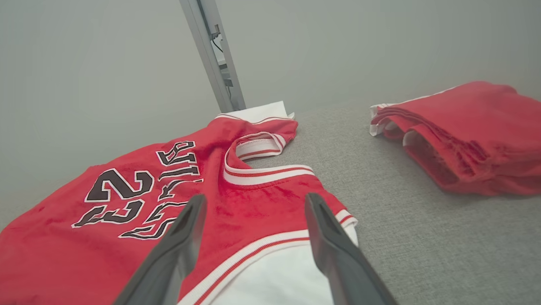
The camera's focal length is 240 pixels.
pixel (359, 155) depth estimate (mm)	261
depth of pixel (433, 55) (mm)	659
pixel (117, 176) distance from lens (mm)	285
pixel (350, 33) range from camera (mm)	617
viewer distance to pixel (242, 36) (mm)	601
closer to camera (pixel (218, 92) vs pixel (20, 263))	pixel (20, 263)
